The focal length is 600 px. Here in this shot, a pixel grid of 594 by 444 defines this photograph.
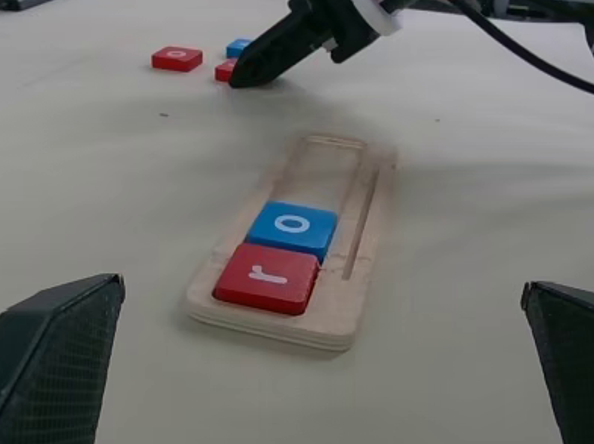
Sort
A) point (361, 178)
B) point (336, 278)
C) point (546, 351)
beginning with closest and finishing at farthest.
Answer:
point (546, 351)
point (336, 278)
point (361, 178)

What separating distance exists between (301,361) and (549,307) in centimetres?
13.2

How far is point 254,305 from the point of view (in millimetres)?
228

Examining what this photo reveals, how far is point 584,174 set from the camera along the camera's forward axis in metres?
0.38

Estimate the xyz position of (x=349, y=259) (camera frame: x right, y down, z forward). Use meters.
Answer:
(0.024, 0.017, 0.267)

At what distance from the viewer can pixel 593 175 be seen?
15.08 inches

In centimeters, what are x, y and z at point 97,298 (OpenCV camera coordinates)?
(-3.0, 1.2, 9.0)

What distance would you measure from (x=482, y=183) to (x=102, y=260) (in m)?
0.22

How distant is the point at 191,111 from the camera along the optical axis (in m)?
0.43

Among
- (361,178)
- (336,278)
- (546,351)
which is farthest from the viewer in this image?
(361,178)

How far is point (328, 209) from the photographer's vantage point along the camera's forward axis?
12.24 inches

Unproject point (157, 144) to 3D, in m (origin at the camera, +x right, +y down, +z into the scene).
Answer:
(-0.087, -0.049, 0.380)

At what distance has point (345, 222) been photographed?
296 mm

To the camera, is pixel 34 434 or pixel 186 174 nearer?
pixel 34 434

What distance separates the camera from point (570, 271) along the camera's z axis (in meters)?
0.29

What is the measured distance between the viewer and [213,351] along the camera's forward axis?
218mm

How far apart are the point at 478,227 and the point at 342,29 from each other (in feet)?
0.54

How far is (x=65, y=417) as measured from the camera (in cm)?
7.4

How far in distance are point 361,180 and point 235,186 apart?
0.07 metres

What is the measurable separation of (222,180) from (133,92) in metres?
0.16

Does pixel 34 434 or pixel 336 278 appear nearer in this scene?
pixel 34 434

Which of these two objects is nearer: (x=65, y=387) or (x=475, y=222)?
(x=65, y=387)

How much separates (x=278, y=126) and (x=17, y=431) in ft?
1.21
